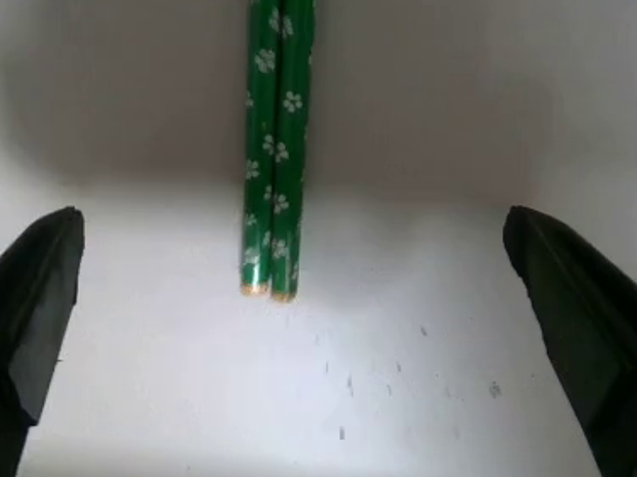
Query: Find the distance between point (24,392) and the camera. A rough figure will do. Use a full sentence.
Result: Point (24,392) lies at roughly 8 centimetres from the camera.
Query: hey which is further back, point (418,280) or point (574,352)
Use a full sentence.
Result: Of the two, point (418,280) and point (574,352), the farther is point (418,280).
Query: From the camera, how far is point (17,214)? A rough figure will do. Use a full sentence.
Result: From the viewpoint of this photo, point (17,214) is 14 centimetres away.
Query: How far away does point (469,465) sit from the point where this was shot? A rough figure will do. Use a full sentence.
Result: The distance between the lens and point (469,465) is 17 centimetres.
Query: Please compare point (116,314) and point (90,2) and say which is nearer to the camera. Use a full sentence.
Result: Between point (116,314) and point (90,2), the one that comes first in depth is point (90,2).
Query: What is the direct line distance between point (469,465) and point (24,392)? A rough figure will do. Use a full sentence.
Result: The distance of point (469,465) from point (24,392) is about 14 centimetres.
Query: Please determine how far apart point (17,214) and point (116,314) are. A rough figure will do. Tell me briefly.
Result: Straight-line distance, point (17,214) to point (116,314): 4 centimetres.
